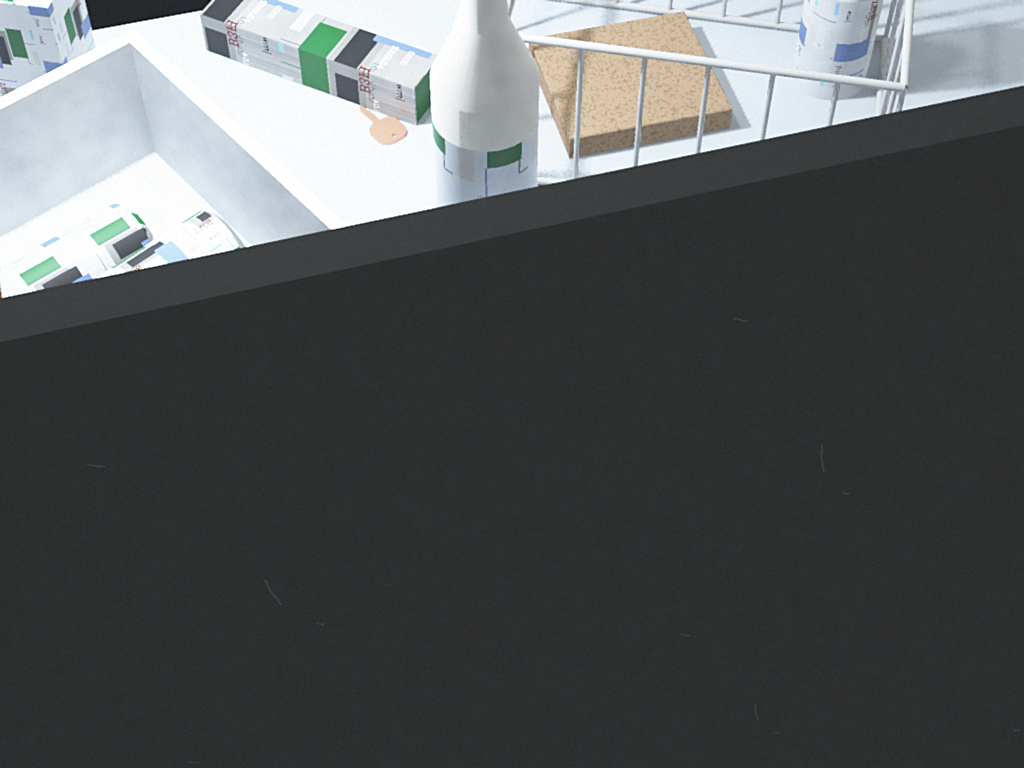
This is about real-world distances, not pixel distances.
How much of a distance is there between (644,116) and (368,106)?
231 mm

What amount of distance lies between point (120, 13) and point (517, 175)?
2.491 feet

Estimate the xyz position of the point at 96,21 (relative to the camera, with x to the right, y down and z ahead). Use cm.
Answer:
(-43.8, -38.2, 180.9)

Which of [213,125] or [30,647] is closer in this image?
[30,647]

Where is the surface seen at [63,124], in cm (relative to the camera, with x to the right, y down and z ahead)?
(-34.3, -19.8, 131.2)

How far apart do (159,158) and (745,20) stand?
0.52 metres

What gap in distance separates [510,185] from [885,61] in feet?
1.29

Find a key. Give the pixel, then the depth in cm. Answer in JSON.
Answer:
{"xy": [385, 128], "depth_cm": 141.6}

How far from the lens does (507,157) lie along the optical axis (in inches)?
47.36

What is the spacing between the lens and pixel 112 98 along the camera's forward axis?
52.34 inches

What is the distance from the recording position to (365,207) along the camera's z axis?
136.6 centimetres

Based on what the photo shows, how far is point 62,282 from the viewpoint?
123.2 cm

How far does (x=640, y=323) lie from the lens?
2.238ft

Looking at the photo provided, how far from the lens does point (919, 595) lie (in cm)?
95.2

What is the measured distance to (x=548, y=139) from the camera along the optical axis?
1.41m

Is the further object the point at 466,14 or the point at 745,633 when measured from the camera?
the point at 466,14

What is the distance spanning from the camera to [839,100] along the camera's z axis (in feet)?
4.74

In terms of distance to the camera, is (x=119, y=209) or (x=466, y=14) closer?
(x=466, y=14)
